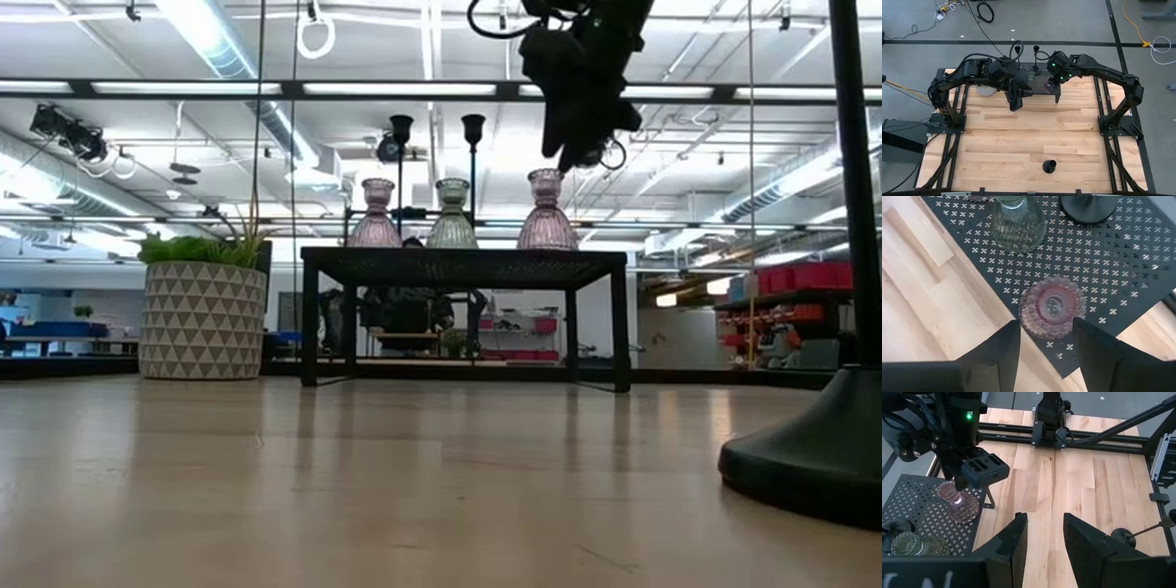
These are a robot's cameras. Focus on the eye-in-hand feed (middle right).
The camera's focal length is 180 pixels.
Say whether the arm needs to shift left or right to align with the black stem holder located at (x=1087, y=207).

right

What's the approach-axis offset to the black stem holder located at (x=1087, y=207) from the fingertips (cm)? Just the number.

13.3

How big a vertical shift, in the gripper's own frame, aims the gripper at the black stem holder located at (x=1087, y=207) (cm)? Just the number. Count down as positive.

-8.0

